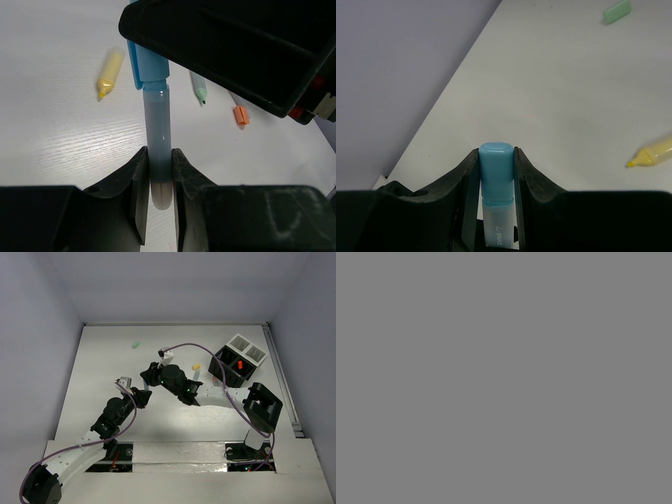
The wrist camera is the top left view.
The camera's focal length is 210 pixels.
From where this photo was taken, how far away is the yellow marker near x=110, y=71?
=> 30.0 centimeters
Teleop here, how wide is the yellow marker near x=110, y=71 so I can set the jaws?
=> 2.5 centimeters
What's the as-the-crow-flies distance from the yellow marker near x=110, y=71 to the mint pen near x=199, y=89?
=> 17.1 centimeters
